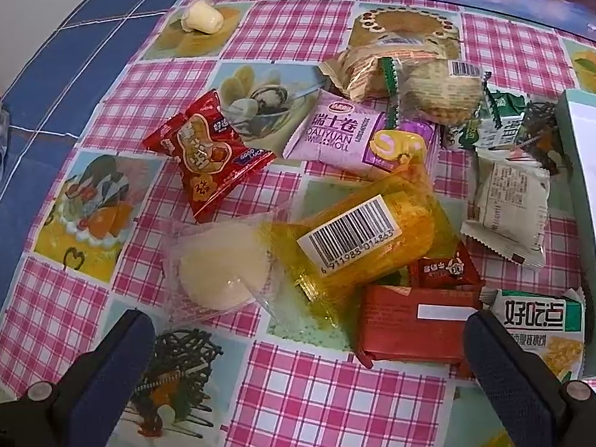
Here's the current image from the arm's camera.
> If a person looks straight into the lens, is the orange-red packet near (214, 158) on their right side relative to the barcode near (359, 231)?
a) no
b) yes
b
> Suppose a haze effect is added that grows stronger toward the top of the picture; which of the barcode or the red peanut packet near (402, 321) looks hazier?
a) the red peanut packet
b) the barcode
b
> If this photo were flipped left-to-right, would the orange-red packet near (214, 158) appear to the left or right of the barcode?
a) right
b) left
a
